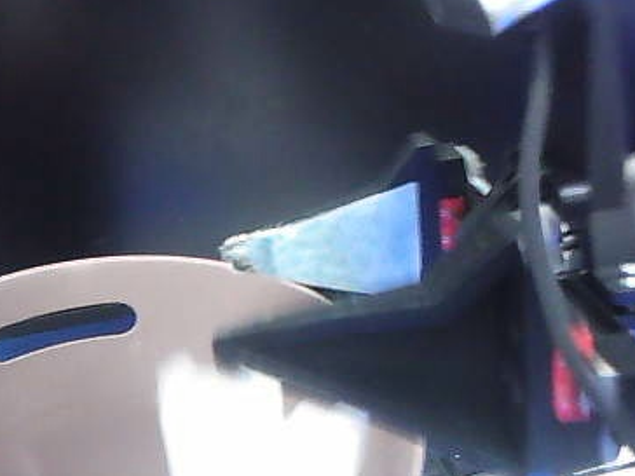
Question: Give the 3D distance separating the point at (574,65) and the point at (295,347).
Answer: Looks like 107 mm.

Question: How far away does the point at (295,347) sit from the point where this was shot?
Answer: Maybe 212 mm.

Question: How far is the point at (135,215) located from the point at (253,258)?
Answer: My estimate is 212 mm.

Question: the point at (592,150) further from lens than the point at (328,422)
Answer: no

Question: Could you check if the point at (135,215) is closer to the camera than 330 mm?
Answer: no

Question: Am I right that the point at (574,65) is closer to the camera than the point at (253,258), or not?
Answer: yes

